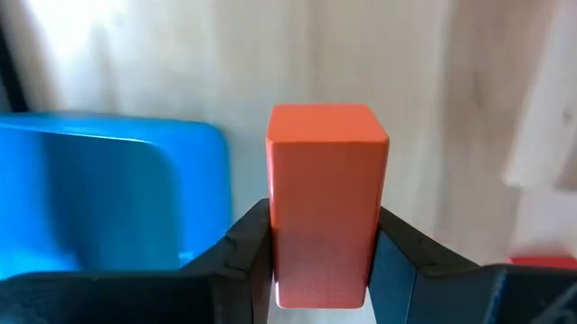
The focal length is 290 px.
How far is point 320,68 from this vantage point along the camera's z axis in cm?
17.8

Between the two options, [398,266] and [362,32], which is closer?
[398,266]

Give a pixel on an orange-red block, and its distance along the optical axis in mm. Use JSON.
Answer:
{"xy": [326, 202], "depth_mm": 75}

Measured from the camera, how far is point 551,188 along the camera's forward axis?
0.160 meters

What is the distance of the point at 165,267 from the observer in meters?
0.276

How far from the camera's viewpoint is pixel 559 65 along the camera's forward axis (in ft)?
0.468

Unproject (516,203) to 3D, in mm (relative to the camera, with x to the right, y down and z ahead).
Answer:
(133, 24, 168)

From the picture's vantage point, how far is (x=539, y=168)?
0.159 meters

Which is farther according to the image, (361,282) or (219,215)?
(219,215)

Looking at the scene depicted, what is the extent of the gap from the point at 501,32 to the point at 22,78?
1.139ft

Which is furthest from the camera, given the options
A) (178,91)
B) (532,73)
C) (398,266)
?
(178,91)

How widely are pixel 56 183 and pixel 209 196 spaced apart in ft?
0.598

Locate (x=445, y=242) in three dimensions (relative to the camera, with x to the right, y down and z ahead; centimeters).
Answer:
(10.2, 5.2, 18.8)

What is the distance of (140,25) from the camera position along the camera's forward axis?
205 mm

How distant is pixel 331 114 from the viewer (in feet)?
0.274

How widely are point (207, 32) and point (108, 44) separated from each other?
0.279 feet

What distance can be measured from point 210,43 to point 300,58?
0.206ft

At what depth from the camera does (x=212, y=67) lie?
7.83 inches
